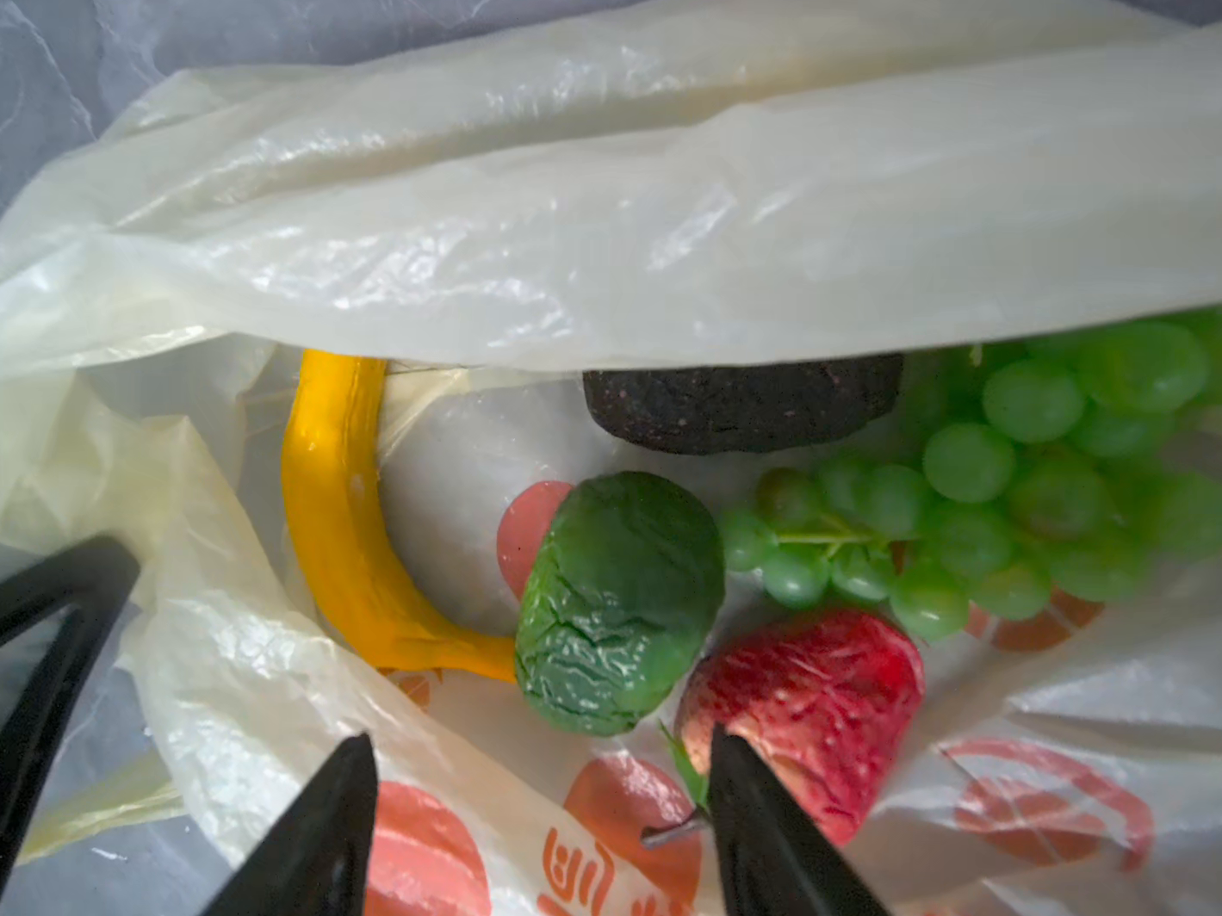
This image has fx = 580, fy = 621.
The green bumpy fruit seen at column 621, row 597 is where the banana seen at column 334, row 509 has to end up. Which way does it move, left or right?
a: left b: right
b: right
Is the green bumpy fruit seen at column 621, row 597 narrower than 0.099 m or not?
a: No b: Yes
b: Yes
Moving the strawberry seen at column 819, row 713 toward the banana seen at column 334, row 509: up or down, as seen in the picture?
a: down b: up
b: up
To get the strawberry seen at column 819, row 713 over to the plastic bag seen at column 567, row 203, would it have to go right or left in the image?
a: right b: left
b: left
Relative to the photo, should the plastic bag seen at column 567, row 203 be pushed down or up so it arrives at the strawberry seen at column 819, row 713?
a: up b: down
b: down
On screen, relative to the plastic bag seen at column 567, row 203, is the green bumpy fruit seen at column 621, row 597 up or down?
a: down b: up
a: down
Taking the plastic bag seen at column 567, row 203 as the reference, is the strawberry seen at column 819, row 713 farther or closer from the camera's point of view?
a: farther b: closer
a: farther
